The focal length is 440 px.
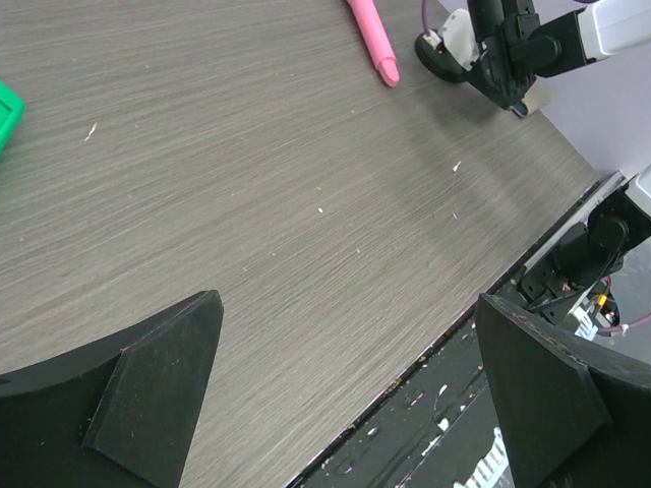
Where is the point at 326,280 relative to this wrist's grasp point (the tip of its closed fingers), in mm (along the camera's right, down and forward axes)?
(-6, 18, 305)

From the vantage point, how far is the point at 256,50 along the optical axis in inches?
22.80

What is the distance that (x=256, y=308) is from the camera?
0.41 metres

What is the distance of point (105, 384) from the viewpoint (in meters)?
0.08

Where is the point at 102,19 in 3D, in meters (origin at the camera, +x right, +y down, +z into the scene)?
(-0.253, -0.255, 0.514)

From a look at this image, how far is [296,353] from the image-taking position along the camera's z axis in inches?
16.09

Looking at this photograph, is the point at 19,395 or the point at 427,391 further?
the point at 427,391

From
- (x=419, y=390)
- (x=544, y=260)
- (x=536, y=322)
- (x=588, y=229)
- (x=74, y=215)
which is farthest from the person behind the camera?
(x=544, y=260)

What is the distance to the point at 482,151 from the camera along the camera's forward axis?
2.121 ft

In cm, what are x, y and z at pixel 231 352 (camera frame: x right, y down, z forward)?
(-8.1, 9.5, 39.0)

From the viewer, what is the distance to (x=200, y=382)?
133 mm

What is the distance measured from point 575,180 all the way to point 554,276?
0.755 ft

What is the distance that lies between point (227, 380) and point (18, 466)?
0.33 meters

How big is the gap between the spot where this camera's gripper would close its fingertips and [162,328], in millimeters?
61

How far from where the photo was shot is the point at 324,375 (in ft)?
1.34

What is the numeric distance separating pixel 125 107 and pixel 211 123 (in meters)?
0.09

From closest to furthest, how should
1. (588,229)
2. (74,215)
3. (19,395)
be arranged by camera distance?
(19,395)
(74,215)
(588,229)

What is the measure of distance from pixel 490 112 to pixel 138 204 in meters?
0.56

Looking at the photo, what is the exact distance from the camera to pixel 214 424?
0.36 metres

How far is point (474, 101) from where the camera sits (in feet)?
2.30

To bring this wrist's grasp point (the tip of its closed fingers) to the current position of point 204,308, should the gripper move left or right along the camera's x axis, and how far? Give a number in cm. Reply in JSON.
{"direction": "left", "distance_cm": 4.4}

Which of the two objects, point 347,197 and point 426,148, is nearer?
point 347,197

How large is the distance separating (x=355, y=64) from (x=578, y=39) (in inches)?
11.67

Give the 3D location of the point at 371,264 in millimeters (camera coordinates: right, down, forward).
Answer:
(52, 23, 482)

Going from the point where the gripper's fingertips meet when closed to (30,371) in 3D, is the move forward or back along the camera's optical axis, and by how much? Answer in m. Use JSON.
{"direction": "back", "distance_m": 0.065}

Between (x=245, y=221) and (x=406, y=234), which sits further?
(x=406, y=234)

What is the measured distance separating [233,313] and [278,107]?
271 millimetres
